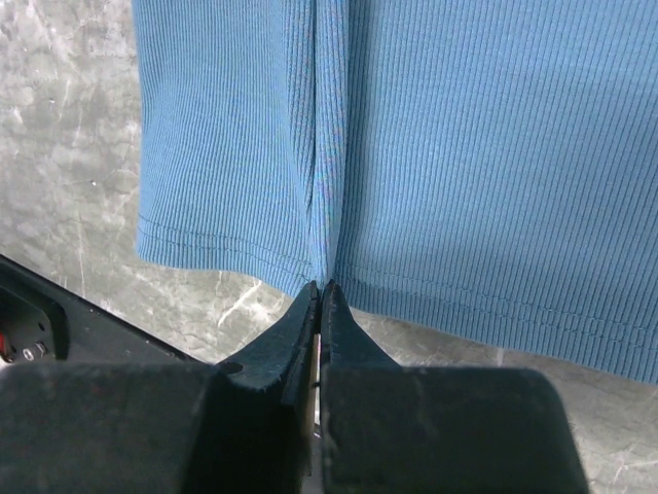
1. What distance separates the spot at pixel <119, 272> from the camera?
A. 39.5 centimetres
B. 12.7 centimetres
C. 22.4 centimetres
C
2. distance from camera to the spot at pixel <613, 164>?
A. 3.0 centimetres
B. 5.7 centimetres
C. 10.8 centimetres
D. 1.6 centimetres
C
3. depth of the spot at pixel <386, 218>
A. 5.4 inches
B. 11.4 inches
A
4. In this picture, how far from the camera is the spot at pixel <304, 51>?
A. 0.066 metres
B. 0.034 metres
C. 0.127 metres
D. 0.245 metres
C
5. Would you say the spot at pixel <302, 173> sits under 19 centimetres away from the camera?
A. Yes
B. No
A
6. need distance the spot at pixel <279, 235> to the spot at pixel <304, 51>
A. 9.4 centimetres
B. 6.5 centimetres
B
